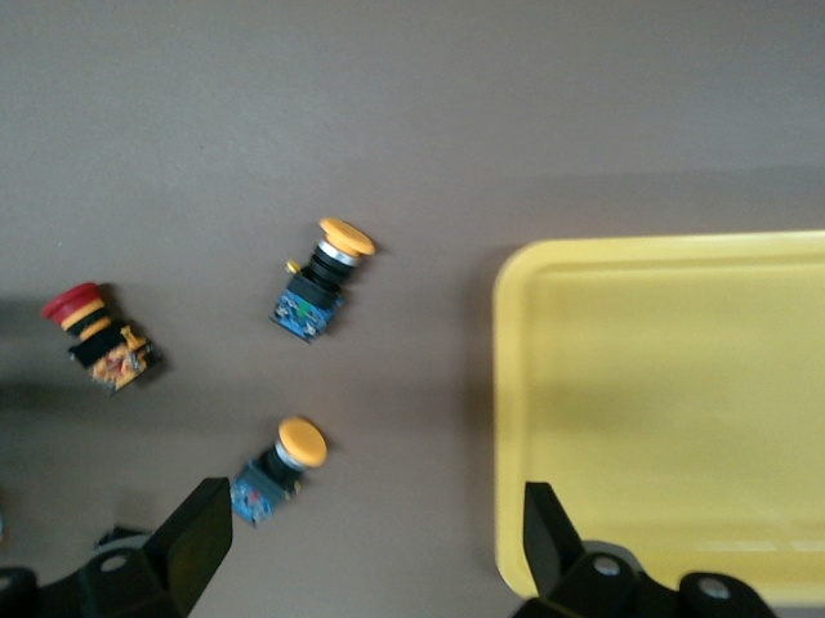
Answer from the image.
Sorting the image centre and the yellow tray seen at column 660, row 361 by x ascending, which comes first, the object or the centre?
The centre
Should an alarm that triggers when the yellow button seen at column 302, row 438 is right of the gripper in the camera view stay silent?
Yes
